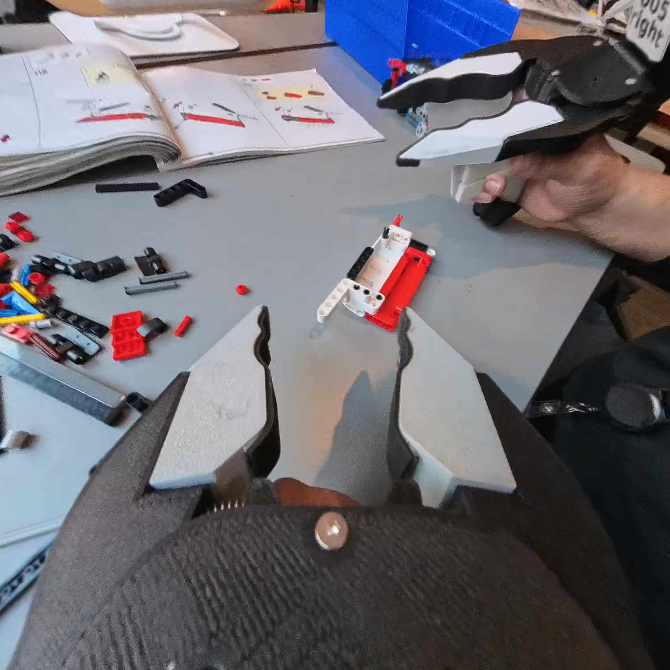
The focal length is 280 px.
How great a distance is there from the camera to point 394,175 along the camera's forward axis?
327 millimetres

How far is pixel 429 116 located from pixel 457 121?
0.025 m

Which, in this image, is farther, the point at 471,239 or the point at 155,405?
the point at 471,239

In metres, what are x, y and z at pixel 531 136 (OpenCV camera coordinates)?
(0.122, -0.123, 0.174)

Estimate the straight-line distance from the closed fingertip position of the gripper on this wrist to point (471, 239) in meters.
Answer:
0.209

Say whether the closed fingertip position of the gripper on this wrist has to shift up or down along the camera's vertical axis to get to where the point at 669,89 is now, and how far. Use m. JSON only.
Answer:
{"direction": "up", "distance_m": 0.145}

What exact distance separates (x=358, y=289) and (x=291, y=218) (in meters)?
0.114

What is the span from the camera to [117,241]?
21.8cm

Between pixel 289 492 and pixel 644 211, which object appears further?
pixel 644 211

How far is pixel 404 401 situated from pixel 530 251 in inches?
11.63

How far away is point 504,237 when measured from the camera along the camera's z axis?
29.5 centimetres

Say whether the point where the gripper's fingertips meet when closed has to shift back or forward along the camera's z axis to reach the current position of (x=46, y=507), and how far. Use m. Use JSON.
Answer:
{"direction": "back", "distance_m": 0.022}

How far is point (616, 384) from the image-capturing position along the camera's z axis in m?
0.192

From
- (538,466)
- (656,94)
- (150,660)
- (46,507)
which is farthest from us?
(656,94)

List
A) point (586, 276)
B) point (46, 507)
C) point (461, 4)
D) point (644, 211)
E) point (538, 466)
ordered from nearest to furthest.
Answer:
point (538, 466) < point (46, 507) < point (644, 211) < point (586, 276) < point (461, 4)

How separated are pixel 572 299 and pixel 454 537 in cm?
29.8

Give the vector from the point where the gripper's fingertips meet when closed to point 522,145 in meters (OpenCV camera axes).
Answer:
(0.120, -0.106, 0.027)

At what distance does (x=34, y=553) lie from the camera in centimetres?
12.1

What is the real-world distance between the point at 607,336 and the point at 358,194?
330mm

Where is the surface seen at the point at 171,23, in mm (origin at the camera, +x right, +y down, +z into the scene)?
(-259, -494, 446)

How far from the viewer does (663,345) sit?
195 millimetres

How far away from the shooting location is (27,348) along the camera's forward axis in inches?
6.27

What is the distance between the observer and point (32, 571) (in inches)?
4.58

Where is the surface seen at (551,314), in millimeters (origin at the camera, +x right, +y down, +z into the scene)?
(190, -18, 247)

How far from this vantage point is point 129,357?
17.0 centimetres

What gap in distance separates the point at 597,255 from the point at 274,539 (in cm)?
40.7

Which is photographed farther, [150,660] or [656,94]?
[656,94]
